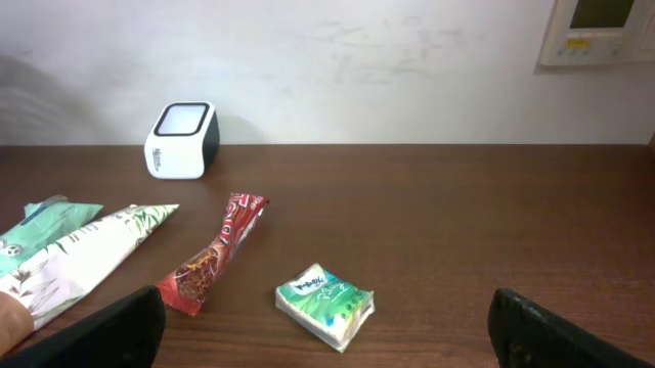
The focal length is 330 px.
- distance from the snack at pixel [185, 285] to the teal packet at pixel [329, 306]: 13.7 cm
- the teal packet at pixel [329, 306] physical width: 4.8 cm
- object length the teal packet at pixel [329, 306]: 6.8 cm
